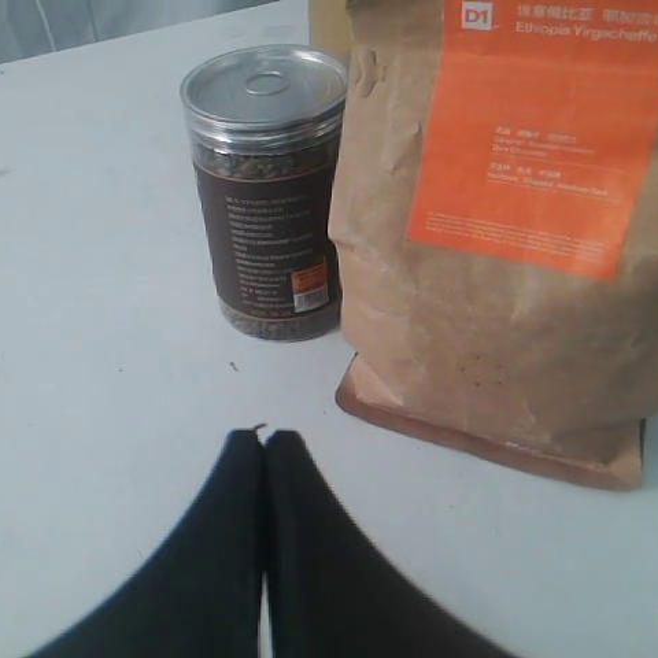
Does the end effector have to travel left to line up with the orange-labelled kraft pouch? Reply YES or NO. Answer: NO
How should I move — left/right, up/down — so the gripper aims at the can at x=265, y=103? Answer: Right by 0.2 centimeters, up by 5.0 centimeters
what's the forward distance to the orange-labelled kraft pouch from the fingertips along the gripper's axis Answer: ~10.8 centimeters
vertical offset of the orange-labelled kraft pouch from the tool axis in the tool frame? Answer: Up by 2.5 centimeters
